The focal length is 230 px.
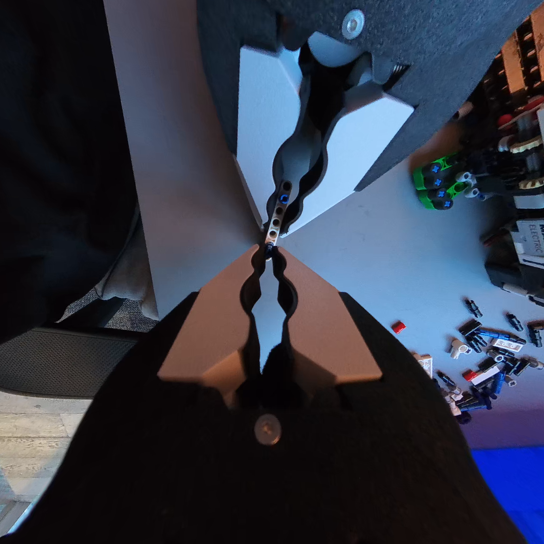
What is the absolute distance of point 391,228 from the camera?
0.170m

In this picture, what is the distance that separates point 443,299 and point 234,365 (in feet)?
0.629

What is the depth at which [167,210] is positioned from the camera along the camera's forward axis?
0.168 metres

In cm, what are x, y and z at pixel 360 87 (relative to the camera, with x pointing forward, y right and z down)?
(8.9, 3.4, -7.2)

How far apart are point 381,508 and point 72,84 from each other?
12.49 inches

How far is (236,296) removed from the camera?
0.093 meters

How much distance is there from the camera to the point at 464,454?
0.049 metres

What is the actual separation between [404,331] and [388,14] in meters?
0.198

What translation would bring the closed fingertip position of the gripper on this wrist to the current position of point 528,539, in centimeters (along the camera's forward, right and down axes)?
(1.5, 18.9, 21.1)

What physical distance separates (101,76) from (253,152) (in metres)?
0.218

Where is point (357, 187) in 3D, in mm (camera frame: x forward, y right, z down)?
(114, 42, -42)

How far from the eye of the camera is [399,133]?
0.090 m

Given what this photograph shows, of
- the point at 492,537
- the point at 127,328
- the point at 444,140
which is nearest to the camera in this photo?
the point at 492,537

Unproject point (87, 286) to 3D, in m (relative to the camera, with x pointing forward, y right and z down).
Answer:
(0.281, -0.228, 0.017)

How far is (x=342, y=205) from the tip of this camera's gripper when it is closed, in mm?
63

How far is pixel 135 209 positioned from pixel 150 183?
0.136 meters

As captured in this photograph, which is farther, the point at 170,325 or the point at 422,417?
the point at 170,325

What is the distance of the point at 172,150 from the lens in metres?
0.155

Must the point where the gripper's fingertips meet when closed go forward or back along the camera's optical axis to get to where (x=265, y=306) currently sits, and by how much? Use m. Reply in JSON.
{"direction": "forward", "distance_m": 0.039}

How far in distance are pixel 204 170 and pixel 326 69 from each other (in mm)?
94

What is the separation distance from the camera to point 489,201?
0.534 ft

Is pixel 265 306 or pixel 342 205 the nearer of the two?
pixel 342 205

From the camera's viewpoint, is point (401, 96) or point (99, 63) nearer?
point (401, 96)

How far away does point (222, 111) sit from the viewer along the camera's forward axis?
9.4 cm

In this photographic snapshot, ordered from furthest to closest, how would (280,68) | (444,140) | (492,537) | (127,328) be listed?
(127,328), (444,140), (280,68), (492,537)

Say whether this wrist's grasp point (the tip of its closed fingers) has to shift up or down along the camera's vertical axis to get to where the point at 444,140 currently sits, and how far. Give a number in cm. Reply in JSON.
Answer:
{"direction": "up", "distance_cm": 7.2}

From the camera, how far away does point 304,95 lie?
0.290 feet
